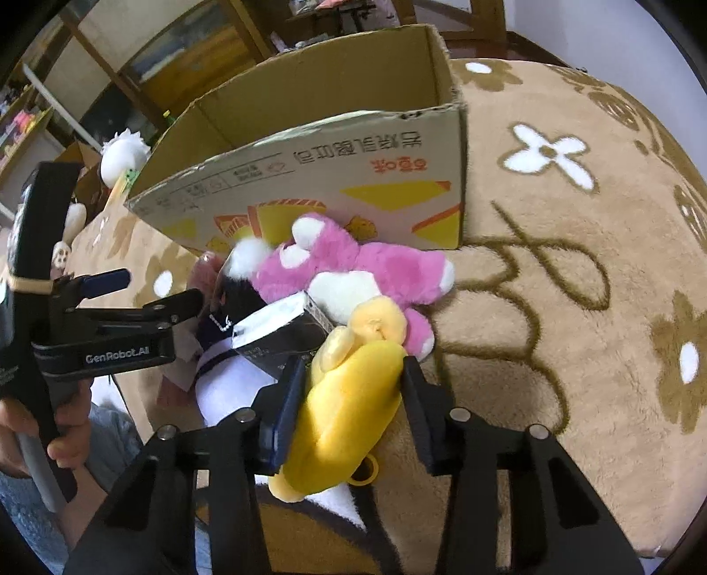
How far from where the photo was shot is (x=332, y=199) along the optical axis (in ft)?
0.45

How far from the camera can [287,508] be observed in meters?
0.14

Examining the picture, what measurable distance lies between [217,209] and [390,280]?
11.7 centimetres

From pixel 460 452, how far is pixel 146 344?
147 millimetres

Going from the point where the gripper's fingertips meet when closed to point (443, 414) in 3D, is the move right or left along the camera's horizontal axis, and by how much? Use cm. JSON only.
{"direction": "right", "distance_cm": 2.8}

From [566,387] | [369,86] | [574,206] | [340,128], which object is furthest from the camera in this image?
[369,86]

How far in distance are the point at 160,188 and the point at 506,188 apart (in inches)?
9.47

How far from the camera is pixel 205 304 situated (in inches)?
7.15

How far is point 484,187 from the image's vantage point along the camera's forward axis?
7.08 inches

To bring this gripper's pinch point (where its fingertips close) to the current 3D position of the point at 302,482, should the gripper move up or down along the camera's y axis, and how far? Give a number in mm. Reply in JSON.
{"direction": "down", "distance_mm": 39}

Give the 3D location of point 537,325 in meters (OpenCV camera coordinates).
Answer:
(0.112, 0.019, 0.137)

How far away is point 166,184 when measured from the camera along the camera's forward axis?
0.12m

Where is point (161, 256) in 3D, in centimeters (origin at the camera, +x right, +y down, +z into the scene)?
(-23.9, -4.7, 28.0)

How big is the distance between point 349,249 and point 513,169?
156 mm

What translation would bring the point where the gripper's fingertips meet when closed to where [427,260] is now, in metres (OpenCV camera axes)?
(0.037, -0.053, 0.004)

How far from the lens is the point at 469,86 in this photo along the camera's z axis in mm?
228

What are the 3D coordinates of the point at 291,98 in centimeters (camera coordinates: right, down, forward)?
(-5.6, -18.1, 20.1)

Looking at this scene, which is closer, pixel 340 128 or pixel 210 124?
pixel 340 128

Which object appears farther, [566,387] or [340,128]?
[566,387]

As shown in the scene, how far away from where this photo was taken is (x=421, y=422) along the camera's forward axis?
7.9cm

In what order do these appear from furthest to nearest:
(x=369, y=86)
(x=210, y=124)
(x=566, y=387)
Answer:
(x=210, y=124) → (x=369, y=86) → (x=566, y=387)

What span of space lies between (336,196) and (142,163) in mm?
1079

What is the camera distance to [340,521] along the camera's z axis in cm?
13.3

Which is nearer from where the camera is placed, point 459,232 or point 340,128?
point 340,128

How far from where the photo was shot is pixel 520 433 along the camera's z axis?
6.6 cm

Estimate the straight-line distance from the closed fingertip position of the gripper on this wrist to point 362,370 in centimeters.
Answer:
3.0

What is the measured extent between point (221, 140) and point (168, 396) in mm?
275
